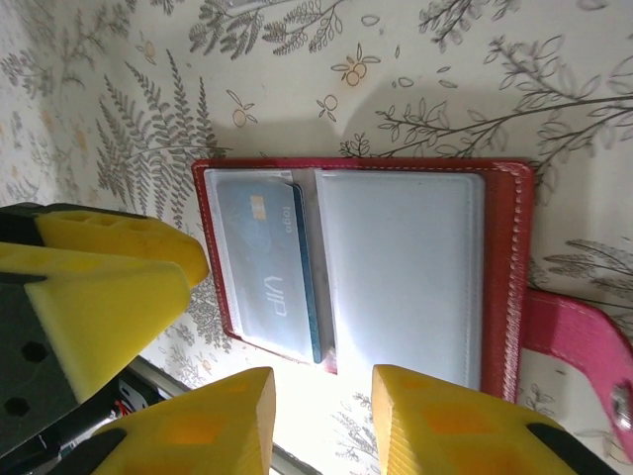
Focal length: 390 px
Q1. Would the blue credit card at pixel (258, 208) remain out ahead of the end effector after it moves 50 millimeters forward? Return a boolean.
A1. True

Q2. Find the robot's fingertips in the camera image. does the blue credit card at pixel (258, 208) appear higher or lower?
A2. Higher.

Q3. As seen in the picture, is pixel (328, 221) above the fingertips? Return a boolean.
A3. True.

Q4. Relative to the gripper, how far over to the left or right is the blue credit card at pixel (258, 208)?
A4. Left by 2.8 centimeters.

